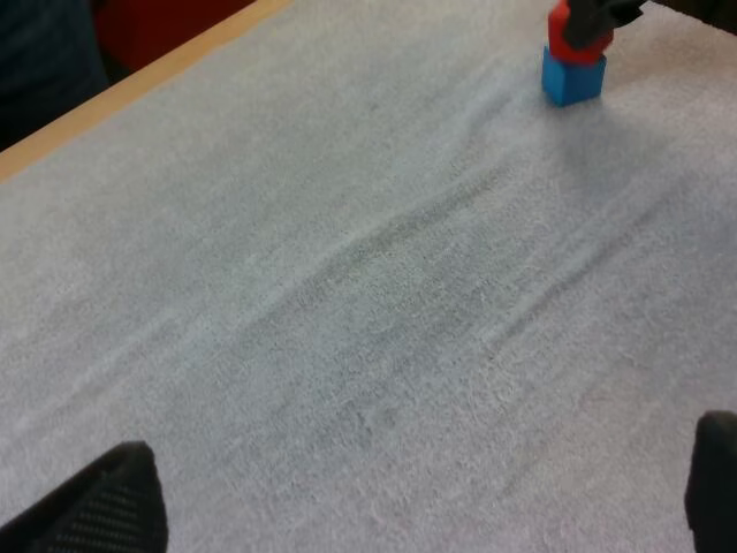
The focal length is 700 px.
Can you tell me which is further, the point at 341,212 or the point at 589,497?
the point at 341,212

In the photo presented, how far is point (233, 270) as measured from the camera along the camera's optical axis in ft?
1.74

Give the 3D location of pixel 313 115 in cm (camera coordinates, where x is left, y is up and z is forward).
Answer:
(6.1, 15.1, 61.3)

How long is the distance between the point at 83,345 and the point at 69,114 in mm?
262

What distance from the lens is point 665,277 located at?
475 millimetres

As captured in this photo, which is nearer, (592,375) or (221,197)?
(592,375)

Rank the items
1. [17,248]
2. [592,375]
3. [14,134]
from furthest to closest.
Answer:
[14,134]
[17,248]
[592,375]

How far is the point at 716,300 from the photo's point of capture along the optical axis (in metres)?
0.46

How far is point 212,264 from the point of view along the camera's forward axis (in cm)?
53.6

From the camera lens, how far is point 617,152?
1.784 feet

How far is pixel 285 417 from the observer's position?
1.496 ft

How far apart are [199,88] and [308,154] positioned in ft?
0.48

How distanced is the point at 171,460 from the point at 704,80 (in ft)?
1.64

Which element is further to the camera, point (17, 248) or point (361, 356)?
point (17, 248)

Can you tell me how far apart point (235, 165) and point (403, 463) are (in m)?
0.30

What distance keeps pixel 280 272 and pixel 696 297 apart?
0.946ft

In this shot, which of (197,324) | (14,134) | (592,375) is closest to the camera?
(592,375)

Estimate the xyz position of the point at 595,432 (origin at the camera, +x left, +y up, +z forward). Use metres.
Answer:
(-0.127, -0.086, 0.422)

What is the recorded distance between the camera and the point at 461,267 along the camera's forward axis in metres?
0.50

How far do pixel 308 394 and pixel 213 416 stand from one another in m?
0.06

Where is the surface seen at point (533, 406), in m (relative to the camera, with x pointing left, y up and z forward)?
(-0.093, -0.073, 0.436)

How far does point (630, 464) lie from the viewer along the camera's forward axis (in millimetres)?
409

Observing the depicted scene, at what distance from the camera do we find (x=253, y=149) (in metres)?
0.60
